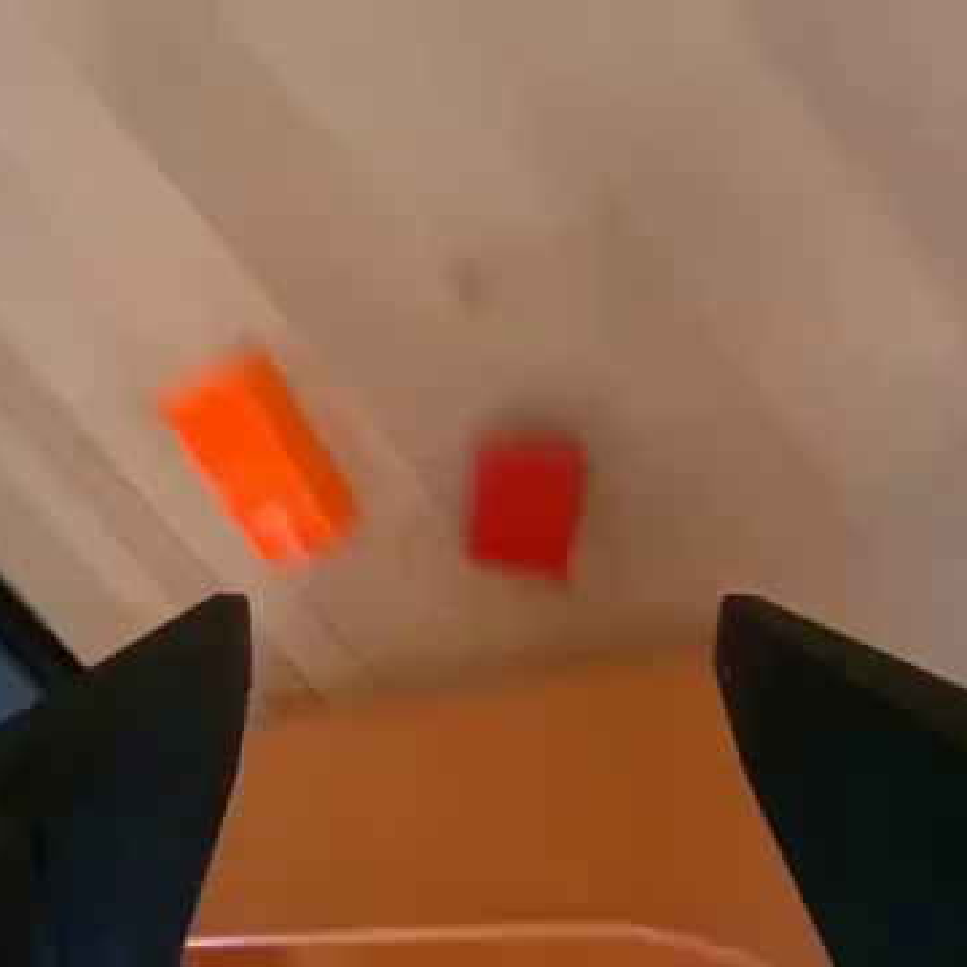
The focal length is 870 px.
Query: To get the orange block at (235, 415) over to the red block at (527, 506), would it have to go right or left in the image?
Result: right
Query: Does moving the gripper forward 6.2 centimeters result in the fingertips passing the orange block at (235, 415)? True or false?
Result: False.
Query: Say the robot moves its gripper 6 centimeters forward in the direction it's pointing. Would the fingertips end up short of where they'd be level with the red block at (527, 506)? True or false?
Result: True.
